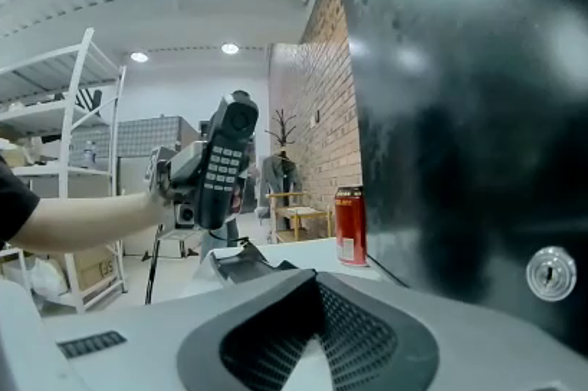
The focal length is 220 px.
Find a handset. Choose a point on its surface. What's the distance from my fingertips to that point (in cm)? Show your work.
Where the fingertips would meet: at (310, 267), depth ~ 10.7 cm
Handset: at (233, 121), depth ~ 23.0 cm
Ahead = object depth - fingertip depth = 23.0 - 10.7 = 12.3 cm
Right of the fingertips ~ -9.3 cm
Down from the fingertips ~ -10.2 cm
Distance = sqrt(ahead**2 + right**2 + down**2) = sqrt(12.3**2 + (-9.3)**2 + (-10.2)**2) = 18.5 cm
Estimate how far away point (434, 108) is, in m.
0.123
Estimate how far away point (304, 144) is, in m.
2.258
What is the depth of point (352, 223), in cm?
28.8
